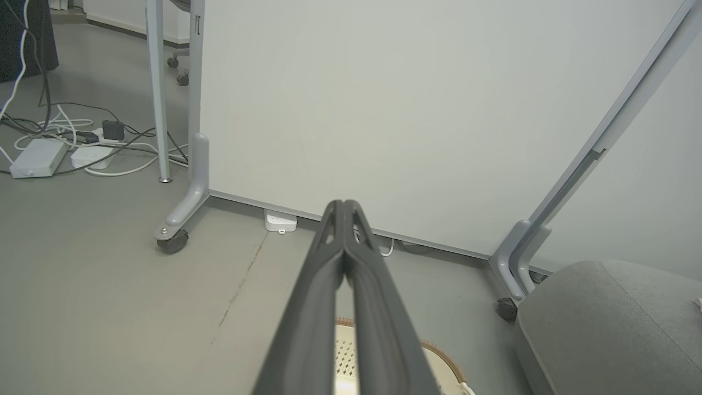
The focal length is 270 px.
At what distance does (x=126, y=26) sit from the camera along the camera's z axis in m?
2.612

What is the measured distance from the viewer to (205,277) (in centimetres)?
62.6

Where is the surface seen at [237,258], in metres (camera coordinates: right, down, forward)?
(-0.297, 0.183, 0.698)

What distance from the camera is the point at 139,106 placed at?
51.62 inches

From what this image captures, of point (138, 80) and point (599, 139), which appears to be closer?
point (599, 139)

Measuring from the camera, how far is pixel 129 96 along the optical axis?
54.40 inches

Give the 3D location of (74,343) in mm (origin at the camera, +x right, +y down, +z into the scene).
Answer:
(-491, 277, 441)

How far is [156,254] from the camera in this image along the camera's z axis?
2.094 ft

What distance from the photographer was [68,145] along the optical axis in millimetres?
849

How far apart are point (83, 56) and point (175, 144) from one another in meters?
1.490

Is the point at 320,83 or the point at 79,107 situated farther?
the point at 79,107

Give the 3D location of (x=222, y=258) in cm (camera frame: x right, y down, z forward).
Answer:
(-32.8, 18.1, 68.2)

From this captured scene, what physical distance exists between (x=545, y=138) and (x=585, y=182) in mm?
210

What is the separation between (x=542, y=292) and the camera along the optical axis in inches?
23.29

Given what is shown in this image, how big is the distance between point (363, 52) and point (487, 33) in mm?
266

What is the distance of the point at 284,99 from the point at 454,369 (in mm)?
648

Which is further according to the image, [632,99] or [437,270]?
[437,270]

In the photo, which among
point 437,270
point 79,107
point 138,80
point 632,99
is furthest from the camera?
point 138,80

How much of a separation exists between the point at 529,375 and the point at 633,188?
61.5 cm

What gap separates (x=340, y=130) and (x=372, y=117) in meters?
0.085

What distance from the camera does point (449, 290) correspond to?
0.810 meters

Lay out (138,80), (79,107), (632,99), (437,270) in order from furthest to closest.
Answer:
(138,80), (79,107), (437,270), (632,99)

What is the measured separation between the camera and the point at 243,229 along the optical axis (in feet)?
2.593
